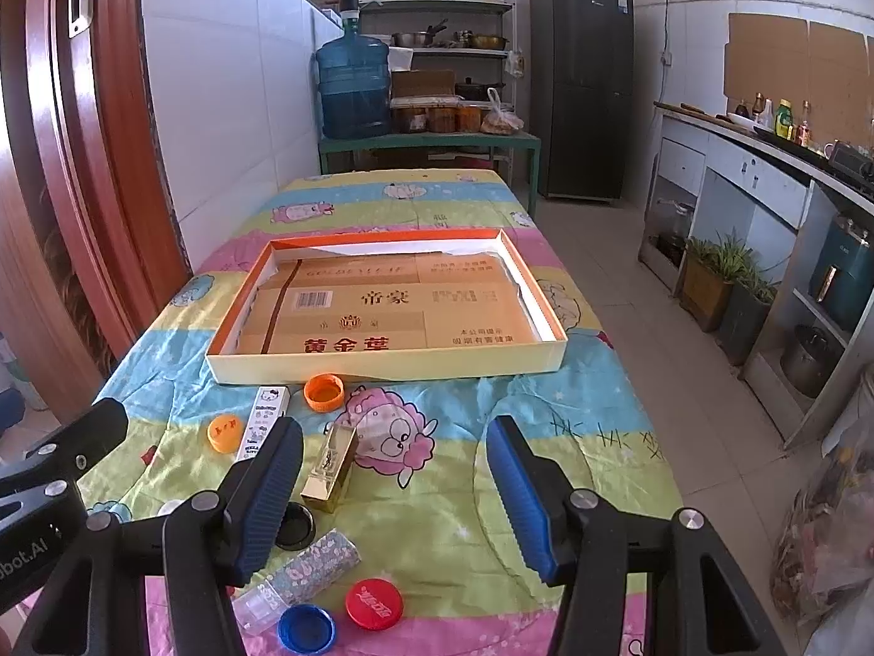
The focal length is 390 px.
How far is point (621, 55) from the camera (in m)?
1.609
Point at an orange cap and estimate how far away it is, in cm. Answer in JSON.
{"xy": [324, 391], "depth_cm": 29.8}
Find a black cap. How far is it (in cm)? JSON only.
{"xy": [295, 526], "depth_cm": 20.2}
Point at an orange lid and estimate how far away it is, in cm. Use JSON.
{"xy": [226, 433], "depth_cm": 25.4}
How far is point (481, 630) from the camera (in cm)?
15.1
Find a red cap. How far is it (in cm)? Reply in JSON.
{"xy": [375, 605], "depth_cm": 15.8}
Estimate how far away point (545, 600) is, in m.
0.160
